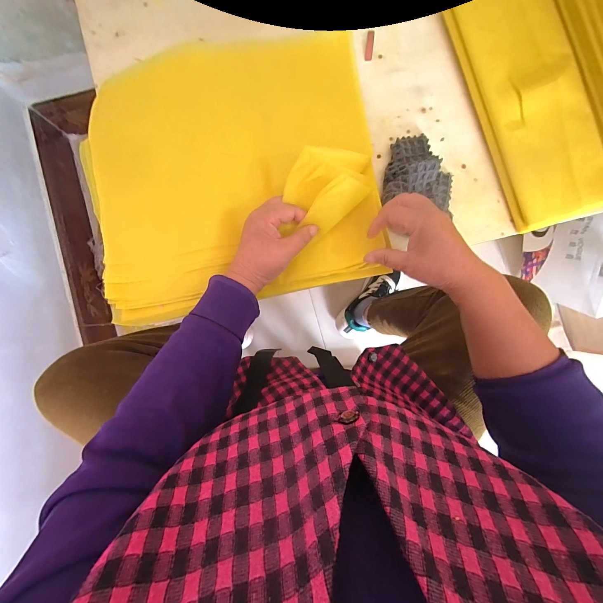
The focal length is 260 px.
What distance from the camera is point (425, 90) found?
40.2 centimetres

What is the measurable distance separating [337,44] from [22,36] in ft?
2.501

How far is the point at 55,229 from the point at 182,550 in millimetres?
880

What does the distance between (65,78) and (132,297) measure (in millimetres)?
788

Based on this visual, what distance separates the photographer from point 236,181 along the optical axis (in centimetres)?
34.1

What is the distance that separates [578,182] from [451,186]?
171 millimetres

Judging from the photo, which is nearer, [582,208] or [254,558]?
[254,558]

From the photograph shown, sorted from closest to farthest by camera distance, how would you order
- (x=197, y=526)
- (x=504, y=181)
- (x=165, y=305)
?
(x=197, y=526), (x=165, y=305), (x=504, y=181)

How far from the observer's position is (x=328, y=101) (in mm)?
340

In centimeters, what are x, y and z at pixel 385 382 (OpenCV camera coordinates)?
(11.7, 11.4, 36.8)

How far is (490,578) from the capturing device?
0.128 m

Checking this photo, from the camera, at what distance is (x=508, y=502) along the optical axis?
0.158 metres

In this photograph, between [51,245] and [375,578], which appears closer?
[375,578]

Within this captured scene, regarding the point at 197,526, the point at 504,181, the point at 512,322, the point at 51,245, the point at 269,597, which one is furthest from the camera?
the point at 51,245

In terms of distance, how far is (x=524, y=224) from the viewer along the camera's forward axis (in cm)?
38.1

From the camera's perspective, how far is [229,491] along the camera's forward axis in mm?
166

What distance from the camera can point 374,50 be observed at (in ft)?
1.341

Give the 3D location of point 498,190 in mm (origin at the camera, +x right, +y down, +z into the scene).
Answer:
(297, -168, 396)

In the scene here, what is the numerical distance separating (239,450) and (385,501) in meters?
0.103

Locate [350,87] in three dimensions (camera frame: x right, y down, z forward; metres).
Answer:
(0.064, -0.280, 0.343)

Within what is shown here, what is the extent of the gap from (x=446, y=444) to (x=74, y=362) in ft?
1.517

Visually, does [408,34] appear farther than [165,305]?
Yes

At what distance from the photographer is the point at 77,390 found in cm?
36.3
